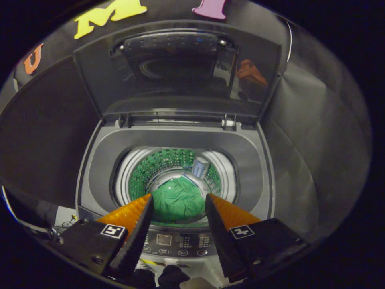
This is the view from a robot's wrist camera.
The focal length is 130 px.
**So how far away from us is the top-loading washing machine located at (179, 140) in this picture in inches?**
9.8

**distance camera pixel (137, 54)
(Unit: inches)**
5.3

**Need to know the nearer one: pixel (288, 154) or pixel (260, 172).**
pixel (260, 172)

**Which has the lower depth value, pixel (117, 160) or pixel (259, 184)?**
pixel (259, 184)

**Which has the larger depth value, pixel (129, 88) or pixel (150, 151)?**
pixel (150, 151)

